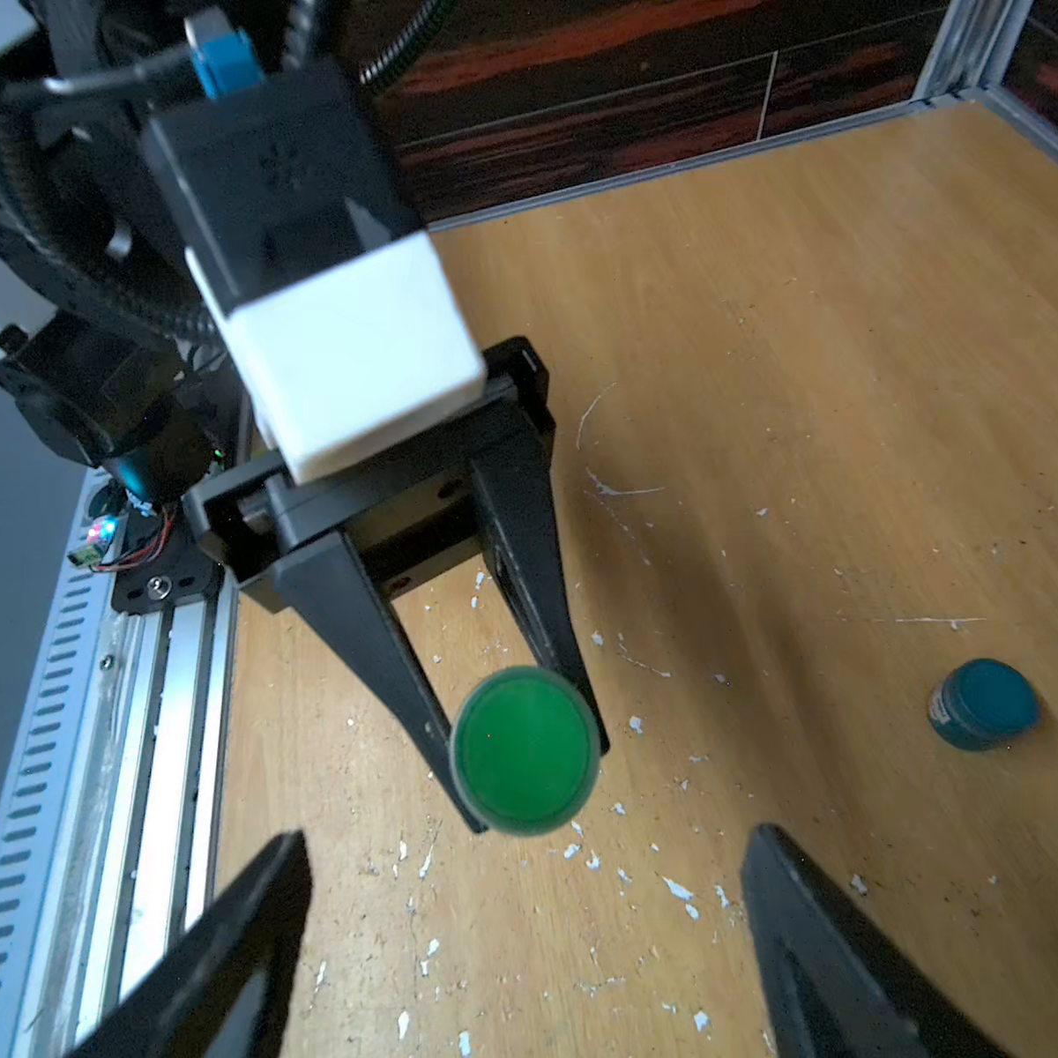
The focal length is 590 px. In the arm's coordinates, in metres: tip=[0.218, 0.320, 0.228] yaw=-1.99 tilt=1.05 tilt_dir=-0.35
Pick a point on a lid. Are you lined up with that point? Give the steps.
Lid: pixel (526, 736)
Going straight down, the gripper lands at: (566, 918)
Gap right in the picture ≈ 0.000 m
Gap up in the picture ≈ 0.024 m
Picture right, in the arm's axes = (cos(yaw), sin(yaw)) = (cos(-1.99), sin(-1.99)) = (-0.407, -0.913)
Picture up, in the arm's axes = (-sin(yaw), cos(yaw)) = (0.913, -0.407)
Move = gap right * picture right + gap up * picture up = 0.000 * (-0.407, -0.913) + 0.024 * (0.913, -0.407) = (0.022, -0.010) m
Target = tip + move = (0.218, 0.320) + (0.022, -0.010) = (0.240, 0.310) m
Length of the move = sqrt(0.022^2 + (-0.010)^2) = 0.024 m
Lined up (within 0.02 m)? 0.024 >= 0.02, so no
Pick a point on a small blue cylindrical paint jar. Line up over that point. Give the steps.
Small blue cylindrical paint jar: pixel (985, 707)
Going straight down, the gripper lands at: (566, 918)
Gap right in the picture ≈ 0.194 m
Gap up in the picture ≈ 0.076 m
Picture right, in the arm's axes = (cos(yaw), sin(yaw)) = (cos(-1.99), sin(-1.99)) = (-0.407, -0.913)
Picture up, in the arm's axes = (-sin(yaw), cos(yaw)) = (0.913, -0.407)
Move = gap right * picture right + gap up * picture up = 0.194 * (-0.407, -0.913) + 0.076 * (0.913, -0.407) = (-0.010, -0.208) m
Target = tip + move = (0.218, 0.320) + (-0.010, -0.208) = (0.208, 0.112) m
Length of the move = sqrt((-0.010)^2 + (-0.208)^2) = 0.208 m
Lined up to begin with (within 0.02 m)? 0.208 >= 0.02, so no
